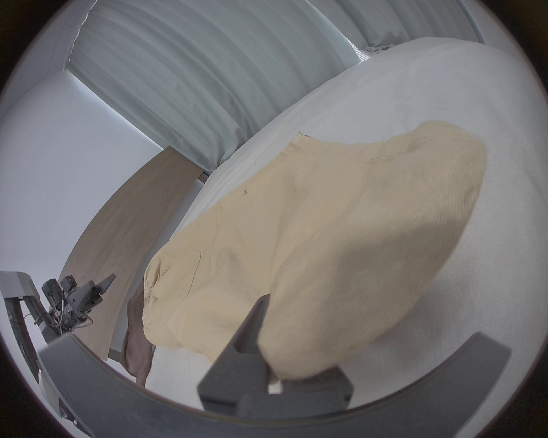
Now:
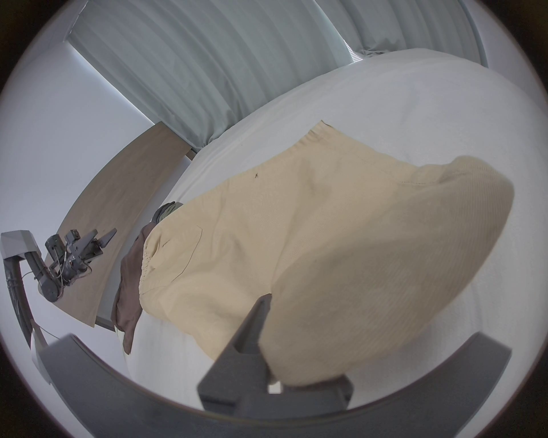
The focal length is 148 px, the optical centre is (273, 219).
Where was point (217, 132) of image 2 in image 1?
[228, 152]
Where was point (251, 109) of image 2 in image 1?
[260, 124]
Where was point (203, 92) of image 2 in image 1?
[209, 112]
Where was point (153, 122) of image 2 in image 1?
[162, 147]
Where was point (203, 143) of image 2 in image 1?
[215, 165]
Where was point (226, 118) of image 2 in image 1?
[235, 137]
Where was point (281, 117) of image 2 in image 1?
[300, 125]
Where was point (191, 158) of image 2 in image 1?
[203, 181]
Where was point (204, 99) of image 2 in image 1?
[211, 119]
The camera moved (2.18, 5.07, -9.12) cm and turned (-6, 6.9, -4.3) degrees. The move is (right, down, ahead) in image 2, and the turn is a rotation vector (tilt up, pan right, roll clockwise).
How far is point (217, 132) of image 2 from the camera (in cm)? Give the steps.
Same point in image 1: (228, 152)
Lens distortion: too large to triangulate
Estimated depth ≈ 107.5 cm
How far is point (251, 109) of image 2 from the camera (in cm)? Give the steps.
Same point in image 1: (260, 124)
Lens distortion: too large to triangulate
Estimated depth ≈ 93.3 cm
